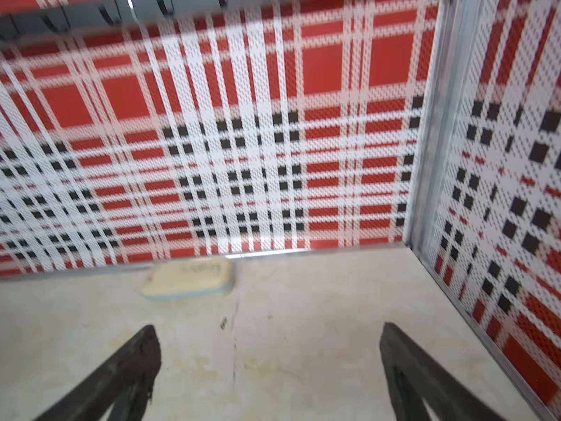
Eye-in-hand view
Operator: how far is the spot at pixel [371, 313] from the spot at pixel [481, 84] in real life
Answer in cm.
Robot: about 36.9 centimeters
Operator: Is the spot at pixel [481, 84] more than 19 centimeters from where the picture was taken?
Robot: yes
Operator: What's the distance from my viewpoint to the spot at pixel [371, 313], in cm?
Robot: about 39.4 centimeters
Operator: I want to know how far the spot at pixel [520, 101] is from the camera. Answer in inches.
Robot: about 12.3 inches
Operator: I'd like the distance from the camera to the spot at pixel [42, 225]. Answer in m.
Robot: about 0.545 meters
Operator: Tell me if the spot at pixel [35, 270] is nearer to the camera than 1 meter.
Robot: yes
